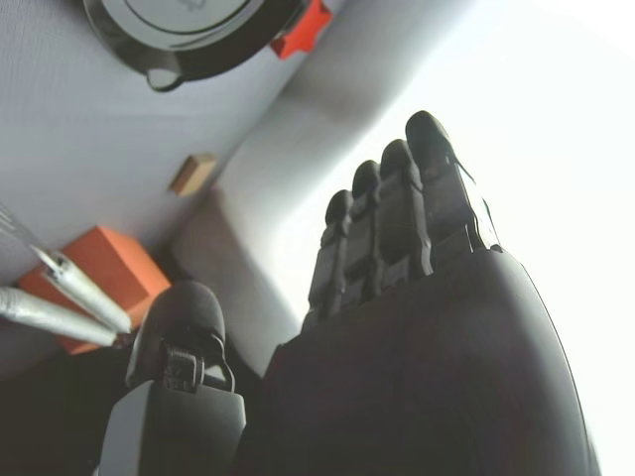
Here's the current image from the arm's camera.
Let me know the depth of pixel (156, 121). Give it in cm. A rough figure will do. 28 cm
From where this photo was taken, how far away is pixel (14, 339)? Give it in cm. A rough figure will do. 43 cm
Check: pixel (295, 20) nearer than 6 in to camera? nope
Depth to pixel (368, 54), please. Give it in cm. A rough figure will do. 36 cm
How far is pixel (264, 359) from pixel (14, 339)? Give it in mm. 352 mm
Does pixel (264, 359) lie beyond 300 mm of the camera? yep
